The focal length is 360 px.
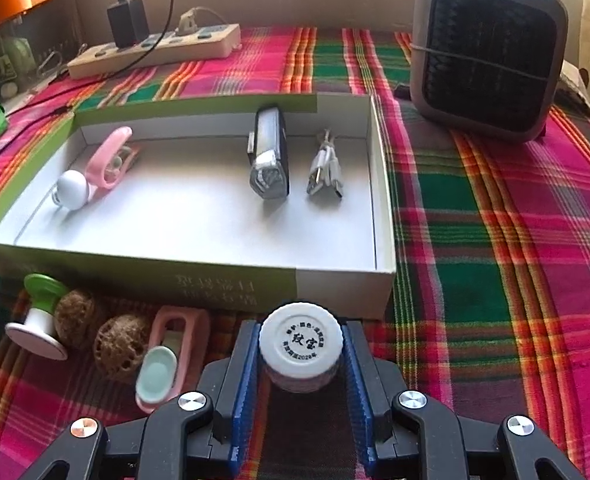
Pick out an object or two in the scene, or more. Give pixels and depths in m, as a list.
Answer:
- small white jar (301, 347): 0.109 m

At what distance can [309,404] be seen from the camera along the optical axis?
0.134m

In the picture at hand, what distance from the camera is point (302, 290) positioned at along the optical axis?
0.468ft

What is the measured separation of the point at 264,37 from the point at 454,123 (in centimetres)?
31.8

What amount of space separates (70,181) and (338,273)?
185 millimetres

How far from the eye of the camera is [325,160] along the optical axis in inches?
8.07

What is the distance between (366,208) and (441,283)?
61mm

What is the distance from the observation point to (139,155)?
252mm

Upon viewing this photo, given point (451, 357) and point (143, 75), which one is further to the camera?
point (143, 75)

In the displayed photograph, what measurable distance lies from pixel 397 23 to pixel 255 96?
38.1cm

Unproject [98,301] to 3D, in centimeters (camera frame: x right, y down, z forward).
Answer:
(-8.8, 2.7, 14.3)

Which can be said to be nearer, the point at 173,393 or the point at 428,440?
the point at 428,440

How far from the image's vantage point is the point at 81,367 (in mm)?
144

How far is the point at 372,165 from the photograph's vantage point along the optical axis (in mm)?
214

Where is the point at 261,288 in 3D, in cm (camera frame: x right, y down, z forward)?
(-1.3, 2.0, 14.5)

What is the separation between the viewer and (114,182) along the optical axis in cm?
22.5

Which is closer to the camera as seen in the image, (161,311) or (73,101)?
(161,311)

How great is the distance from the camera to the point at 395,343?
14.9 centimetres
